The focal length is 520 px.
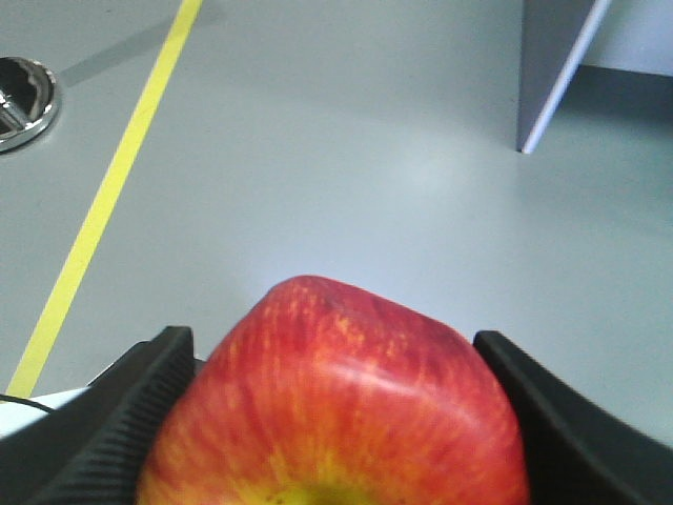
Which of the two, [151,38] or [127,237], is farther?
[151,38]

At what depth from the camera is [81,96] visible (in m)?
1.457

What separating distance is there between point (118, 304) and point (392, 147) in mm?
759

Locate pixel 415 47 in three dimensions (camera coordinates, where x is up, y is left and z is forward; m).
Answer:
(0.535, -0.235, 1.494)

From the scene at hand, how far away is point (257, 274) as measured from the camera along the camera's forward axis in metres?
1.170

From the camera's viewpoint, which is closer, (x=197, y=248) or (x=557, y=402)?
(x=557, y=402)

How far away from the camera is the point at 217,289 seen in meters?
1.188

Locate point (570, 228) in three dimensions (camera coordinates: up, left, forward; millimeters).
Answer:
(15, -556, 1229)

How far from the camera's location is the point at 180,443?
0.393 feet

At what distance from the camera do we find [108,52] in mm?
1529

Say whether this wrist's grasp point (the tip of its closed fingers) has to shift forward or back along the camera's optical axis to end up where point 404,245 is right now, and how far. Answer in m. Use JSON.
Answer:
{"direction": "forward", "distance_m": 1.088}

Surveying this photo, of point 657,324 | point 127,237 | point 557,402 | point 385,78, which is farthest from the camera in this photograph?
point 385,78

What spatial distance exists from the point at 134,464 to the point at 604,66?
66.19 inches

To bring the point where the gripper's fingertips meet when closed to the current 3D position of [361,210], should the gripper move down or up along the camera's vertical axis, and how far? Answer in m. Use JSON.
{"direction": "up", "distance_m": 0.085}

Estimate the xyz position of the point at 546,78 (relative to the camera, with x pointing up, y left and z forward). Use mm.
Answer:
(362, -490, 1210)

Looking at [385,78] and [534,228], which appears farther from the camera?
[385,78]

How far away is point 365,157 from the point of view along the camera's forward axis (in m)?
1.333

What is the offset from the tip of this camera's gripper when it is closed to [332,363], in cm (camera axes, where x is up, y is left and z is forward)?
(-0.3, 0.0, 1.4)

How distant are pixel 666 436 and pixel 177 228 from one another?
112.4 cm

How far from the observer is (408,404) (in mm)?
90

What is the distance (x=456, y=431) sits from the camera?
9.3cm

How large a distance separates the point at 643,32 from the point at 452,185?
642 mm

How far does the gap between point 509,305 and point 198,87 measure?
3.269 ft

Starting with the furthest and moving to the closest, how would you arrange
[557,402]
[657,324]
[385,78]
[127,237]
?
1. [385,78]
2. [127,237]
3. [657,324]
4. [557,402]

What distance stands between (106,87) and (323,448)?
1.550m

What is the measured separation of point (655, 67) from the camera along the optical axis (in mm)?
1439

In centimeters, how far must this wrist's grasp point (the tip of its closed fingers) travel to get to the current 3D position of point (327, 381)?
1.2
